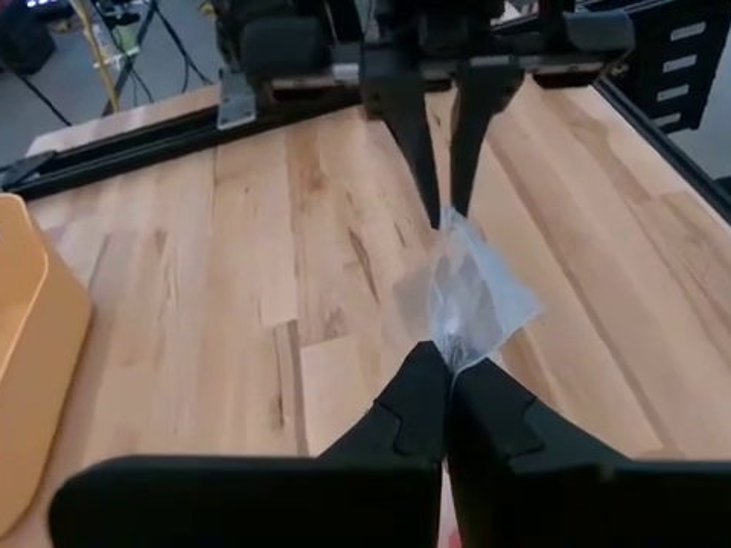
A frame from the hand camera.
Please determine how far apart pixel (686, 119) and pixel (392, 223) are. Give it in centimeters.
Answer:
54.6
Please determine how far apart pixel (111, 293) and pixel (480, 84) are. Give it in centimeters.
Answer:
43.5
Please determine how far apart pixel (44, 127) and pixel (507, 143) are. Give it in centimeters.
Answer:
327.6
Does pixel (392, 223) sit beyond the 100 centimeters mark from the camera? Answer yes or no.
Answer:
no
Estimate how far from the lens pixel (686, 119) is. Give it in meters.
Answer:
0.716
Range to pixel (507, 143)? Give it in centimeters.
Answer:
53.0
